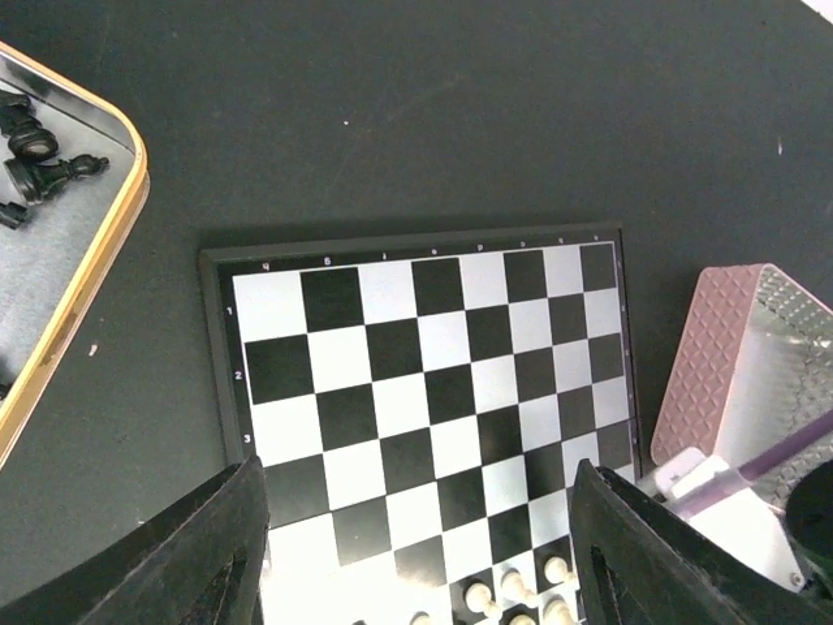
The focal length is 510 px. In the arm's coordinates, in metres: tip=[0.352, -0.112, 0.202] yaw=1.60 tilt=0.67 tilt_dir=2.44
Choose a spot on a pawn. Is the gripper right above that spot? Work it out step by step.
Pawn: pixel (35, 181)
Spot straight below the gripper: (259, 393)
Offset right in the image ≈ -0.093 m
Offset up in the image ≈ 0.093 m
Image right, in the arm's axes = (cos(yaw), sin(yaw)) = (cos(1.60), sin(1.60)) = (-0.029, 1.000)
Image up, in the arm's axes = (-sin(yaw), cos(yaw)) = (-1.000, -0.029)
Move = offset right * image right + offset up * image up = -0.093 * (-0.029, 1.000) + 0.093 * (-1.000, -0.029) = (-0.090, -0.096) m
Target = tip + move = (0.352, -0.112) + (-0.090, -0.096) = (0.262, -0.208) m
Distance to move = sqrt((-0.090)^2 + (-0.096)^2) = 0.132 m
Lined up (within 0.02 m)? 0.132 >= 0.02, so no
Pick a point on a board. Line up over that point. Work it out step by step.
Board: pixel (421, 387)
Spot straight below the gripper: (259, 393)
Offset right in the image ≈ 0.089 m
Offset up in the image ≈ -0.001 m
Image right, in the arm's axes = (cos(yaw), sin(yaw)) = (cos(1.60), sin(1.60)) = (-0.029, 1.000)
Image up, in the arm's axes = (-sin(yaw), cos(yaw)) = (-1.000, -0.029)
Move = offset right * image right + offset up * image up = 0.089 * (-0.029, 1.000) + (-0.001) * (-1.000, -0.029) = (-0.002, 0.089) m
Target = tip + move = (0.352, -0.112) + (-0.002, 0.089) = (0.350, -0.023) m
Distance to move = sqrt((-0.002)^2 + 0.089^2) = 0.089 m
Lined up before the move (within 0.02 m)? 0.089 >= 0.02, so no
